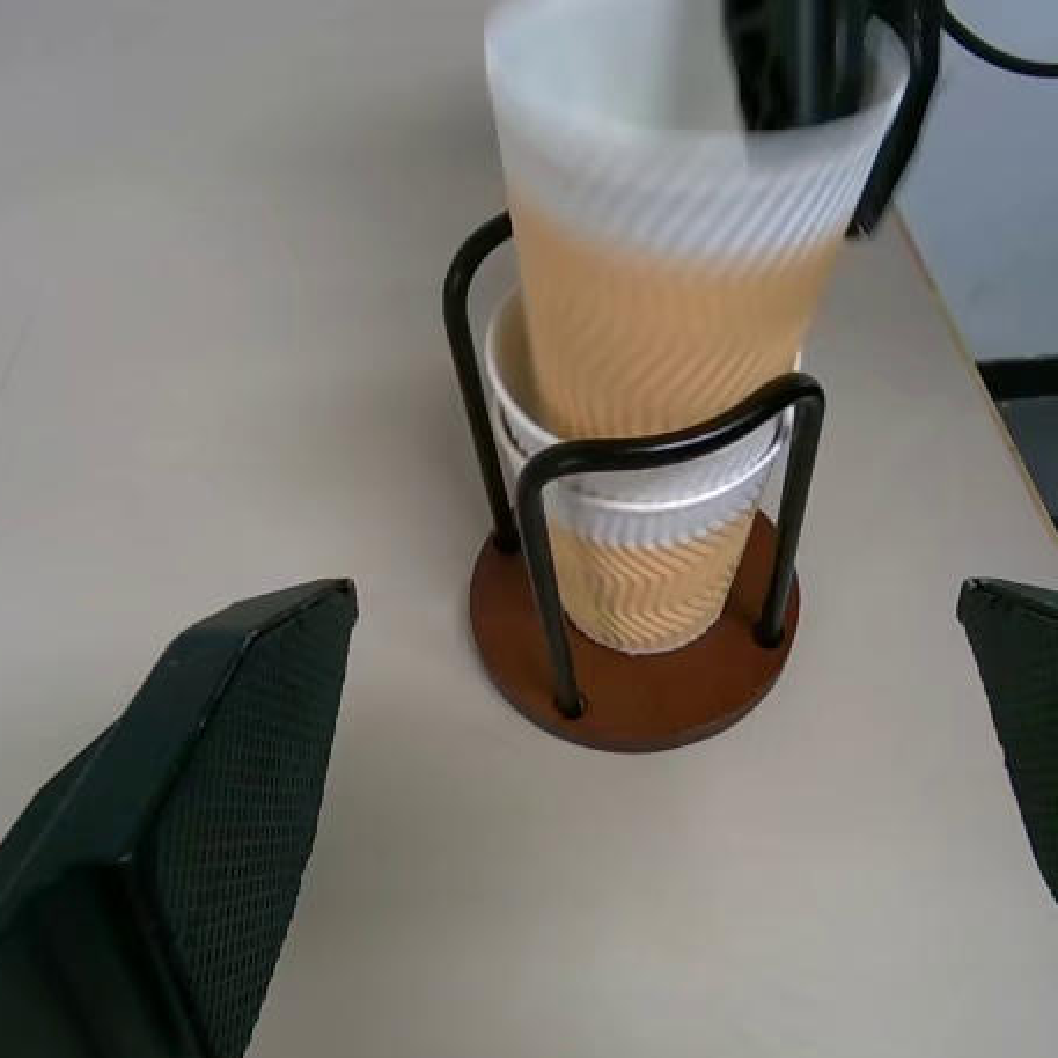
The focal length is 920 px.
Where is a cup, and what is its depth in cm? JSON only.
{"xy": [679, 234], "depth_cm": 14.5}
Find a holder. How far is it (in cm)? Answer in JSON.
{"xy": [637, 704], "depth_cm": 26.3}
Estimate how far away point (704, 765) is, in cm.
26.4
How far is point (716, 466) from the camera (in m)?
0.196
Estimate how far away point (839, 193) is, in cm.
14.7
